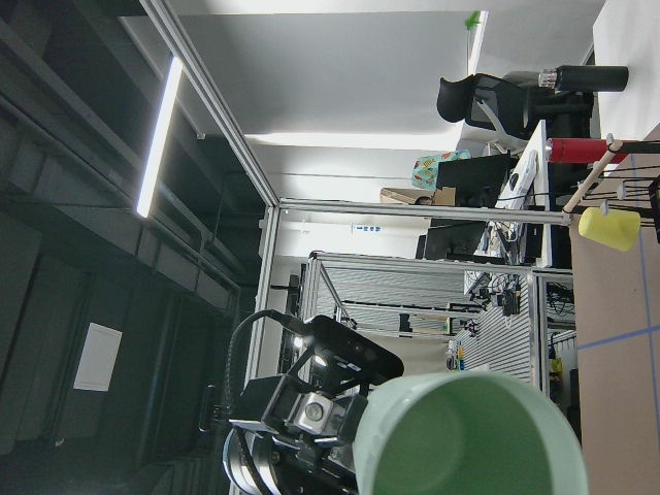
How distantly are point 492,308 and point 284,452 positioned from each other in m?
2.51

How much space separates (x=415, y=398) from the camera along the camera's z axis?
167 millimetres

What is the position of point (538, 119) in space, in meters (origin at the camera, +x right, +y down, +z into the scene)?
(1.137, -0.691, 2.593)

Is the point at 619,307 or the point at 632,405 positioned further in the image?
the point at 619,307

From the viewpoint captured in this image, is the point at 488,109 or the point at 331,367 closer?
the point at 331,367

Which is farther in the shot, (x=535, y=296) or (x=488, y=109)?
(x=488, y=109)

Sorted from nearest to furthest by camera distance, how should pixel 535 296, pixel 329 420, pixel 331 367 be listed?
pixel 329 420
pixel 331 367
pixel 535 296

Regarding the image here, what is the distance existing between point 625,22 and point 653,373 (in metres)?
1.01

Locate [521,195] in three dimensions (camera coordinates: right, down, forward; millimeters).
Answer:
(939, -248, 2338)

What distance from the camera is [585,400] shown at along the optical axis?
1.25 meters

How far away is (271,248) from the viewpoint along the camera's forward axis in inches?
61.16

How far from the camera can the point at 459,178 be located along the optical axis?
2232mm

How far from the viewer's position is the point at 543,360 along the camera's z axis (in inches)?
72.80

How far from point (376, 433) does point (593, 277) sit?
49.32 inches

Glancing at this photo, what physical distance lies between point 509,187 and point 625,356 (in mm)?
1724

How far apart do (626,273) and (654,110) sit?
44.1cm

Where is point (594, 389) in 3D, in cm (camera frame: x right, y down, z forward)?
(66.7, 36.3, 119.8)

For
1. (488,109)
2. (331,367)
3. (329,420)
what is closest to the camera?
(329,420)

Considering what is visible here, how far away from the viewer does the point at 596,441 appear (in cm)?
117.1

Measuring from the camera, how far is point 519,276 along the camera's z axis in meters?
2.11

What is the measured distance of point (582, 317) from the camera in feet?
4.28

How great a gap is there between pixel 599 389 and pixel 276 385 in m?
1.18

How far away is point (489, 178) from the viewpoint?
2.25 m
